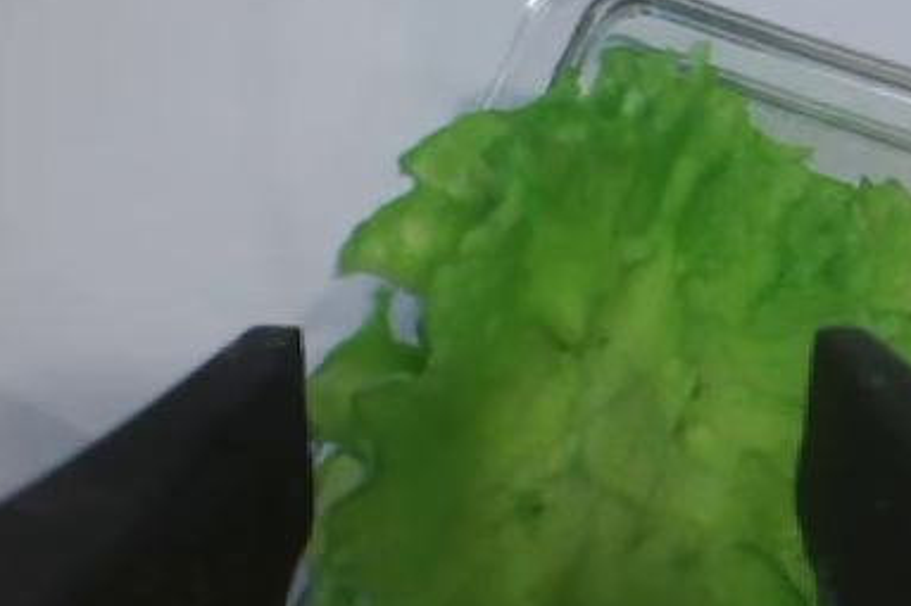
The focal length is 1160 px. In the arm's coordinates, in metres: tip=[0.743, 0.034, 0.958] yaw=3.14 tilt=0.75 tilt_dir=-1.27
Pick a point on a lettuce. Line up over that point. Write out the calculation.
Lettuce: pixel (564, 590)
Where the gripper would land: (656, 462)
Offset right in the image ~ -0.013 m
Offset up in the image ~ -0.018 m
Image right, in the arm's axes = (cos(yaw), sin(yaw)) = (cos(3.14), sin(3.14)) = (-1.000, 0.002)
Image up, in the arm's axes = (-sin(yaw), cos(yaw)) = (-0.002, -1.000)
Move = offset right * image right + offset up * image up = -0.013 * (-1.000, 0.002) + (-0.018) * (-0.002, -1.000) = (0.013, 0.018) m
Target = tip + move = (0.743, 0.034) + (0.013, 0.018) = (0.756, 0.052) m
Length of the move = sqrt(0.013**2 + 0.018**2) = 0.022 m
Lined up before moving (within 0.02 m)? 0.022 >= 0.02, so no
